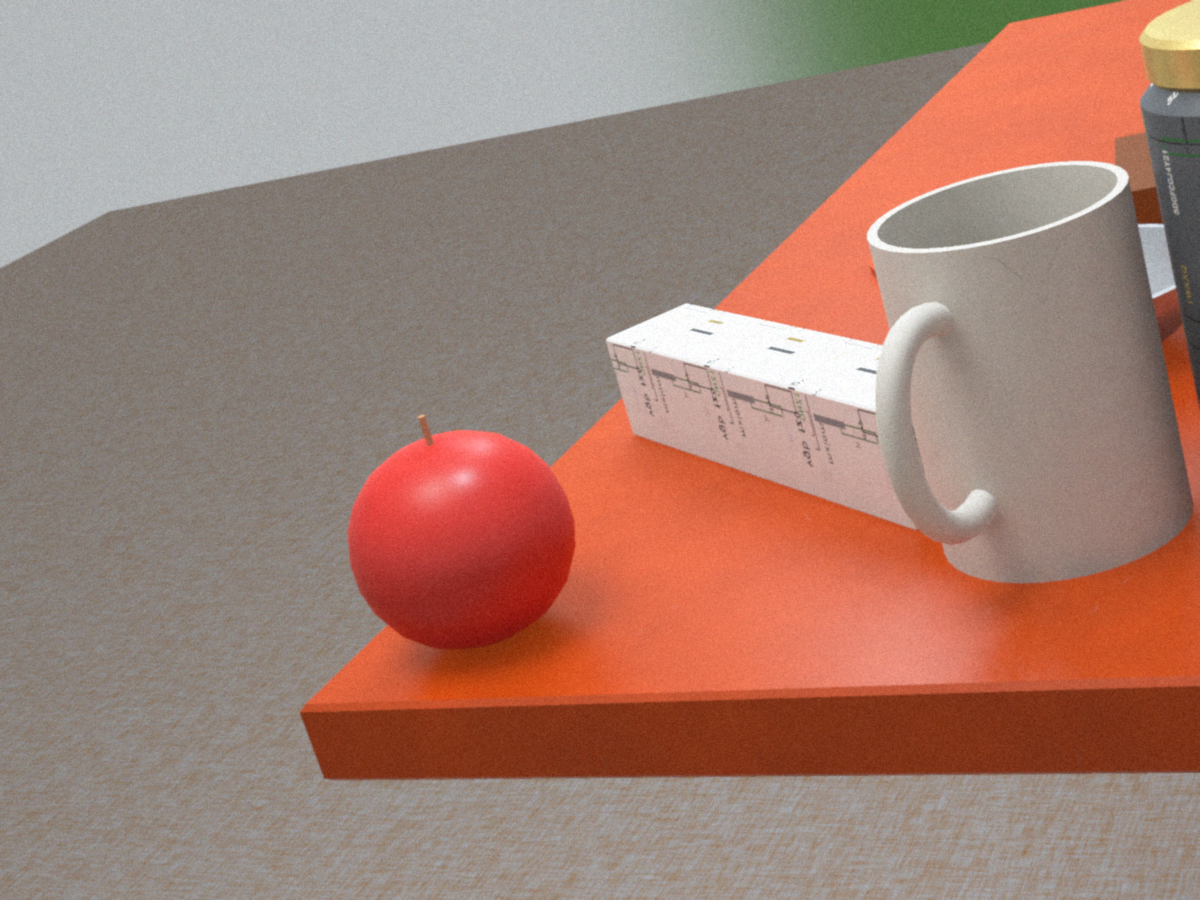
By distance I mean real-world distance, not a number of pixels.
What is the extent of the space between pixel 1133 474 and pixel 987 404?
0.162ft

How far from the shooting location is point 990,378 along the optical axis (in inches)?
23.28

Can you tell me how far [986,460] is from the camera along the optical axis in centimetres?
60.4

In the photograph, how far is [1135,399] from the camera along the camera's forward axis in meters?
0.598

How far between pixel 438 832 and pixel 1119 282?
1689mm

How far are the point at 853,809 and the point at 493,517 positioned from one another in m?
1.410

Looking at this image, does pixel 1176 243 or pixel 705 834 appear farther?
pixel 705 834

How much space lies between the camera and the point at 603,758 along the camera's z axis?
2.078 ft

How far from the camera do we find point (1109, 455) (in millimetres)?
597

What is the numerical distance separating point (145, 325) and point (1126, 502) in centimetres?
456.9

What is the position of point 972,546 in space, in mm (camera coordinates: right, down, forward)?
(114, 30, 623)

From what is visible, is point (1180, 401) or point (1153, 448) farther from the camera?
point (1180, 401)

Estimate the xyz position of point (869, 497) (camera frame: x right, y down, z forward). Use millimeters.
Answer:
(91, 16, 690)

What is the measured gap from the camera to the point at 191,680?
2774 millimetres

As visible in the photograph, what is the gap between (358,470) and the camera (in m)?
3.433

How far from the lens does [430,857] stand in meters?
2.136

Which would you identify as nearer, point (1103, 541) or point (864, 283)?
point (1103, 541)
